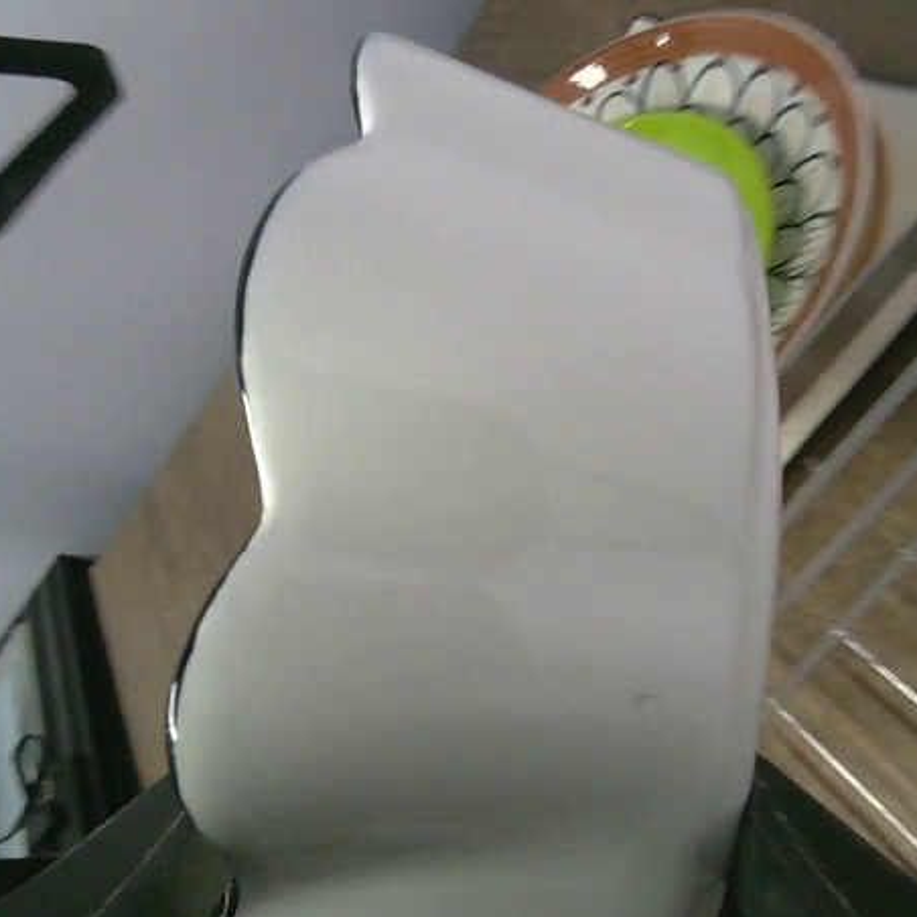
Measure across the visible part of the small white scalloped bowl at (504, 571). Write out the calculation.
Actual span: about 4.6 cm
Opposite edges: (262, 497), (774, 586)
Span in the image = sqrt((774 - 262)^2 + (586 - 497)^2) = 520 px
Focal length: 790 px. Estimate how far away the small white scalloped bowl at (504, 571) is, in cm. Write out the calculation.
Distance = focal length * actual span / span in the image = 790 * 4.6 / 520 = 7.0 cm
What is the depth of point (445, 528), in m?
0.068
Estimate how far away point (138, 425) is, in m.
0.666
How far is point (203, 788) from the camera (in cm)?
6.5
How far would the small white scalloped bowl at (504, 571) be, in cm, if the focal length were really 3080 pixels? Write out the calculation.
Distance = focal length * actual span / span in the image = 3080 * 4.6 / 520 = 27.2 cm
